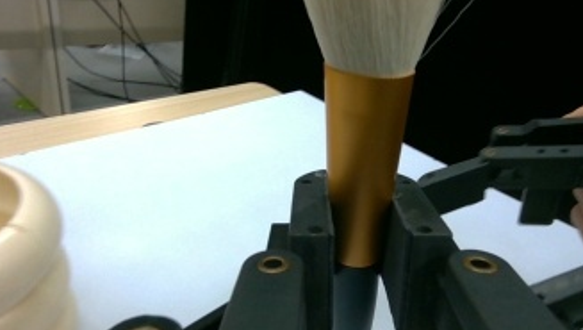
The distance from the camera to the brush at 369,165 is 8.2 centimeters.
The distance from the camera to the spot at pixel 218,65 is 150.7 centimeters.
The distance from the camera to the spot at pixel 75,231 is 30.1 centimeters.
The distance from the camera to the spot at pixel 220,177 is 39.6 centimeters.
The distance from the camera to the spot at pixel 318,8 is 7.0 centimeters.
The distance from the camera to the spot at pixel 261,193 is 38.6 centimeters.
